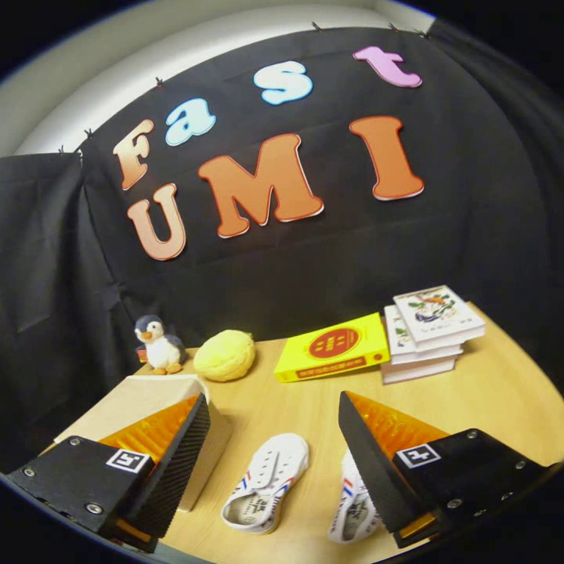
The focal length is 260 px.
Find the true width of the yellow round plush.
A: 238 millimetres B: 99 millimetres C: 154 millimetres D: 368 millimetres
C: 154 millimetres

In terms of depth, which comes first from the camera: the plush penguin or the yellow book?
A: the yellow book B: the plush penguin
A: the yellow book

